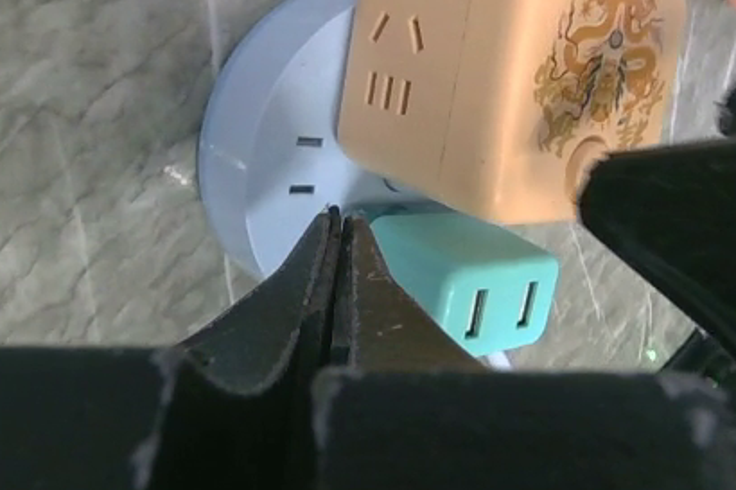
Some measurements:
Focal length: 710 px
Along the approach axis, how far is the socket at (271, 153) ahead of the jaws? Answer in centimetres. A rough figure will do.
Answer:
3cm.
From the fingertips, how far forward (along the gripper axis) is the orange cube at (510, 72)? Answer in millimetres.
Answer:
15mm.
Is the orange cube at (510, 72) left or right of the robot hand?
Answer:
Right.
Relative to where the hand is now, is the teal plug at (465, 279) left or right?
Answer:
Right.
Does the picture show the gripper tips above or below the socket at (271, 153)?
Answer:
Below.
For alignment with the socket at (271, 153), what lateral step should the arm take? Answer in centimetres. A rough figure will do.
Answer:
2cm to the left.
